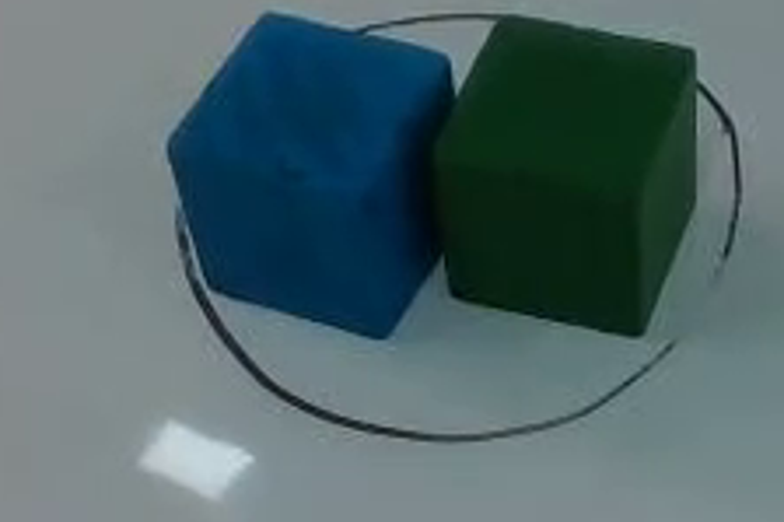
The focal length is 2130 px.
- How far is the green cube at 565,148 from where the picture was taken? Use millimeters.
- around 467 mm
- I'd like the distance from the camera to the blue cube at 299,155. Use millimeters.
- around 472 mm
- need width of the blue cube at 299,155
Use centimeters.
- around 5.9 cm
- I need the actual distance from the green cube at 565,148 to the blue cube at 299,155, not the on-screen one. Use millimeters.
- around 59 mm
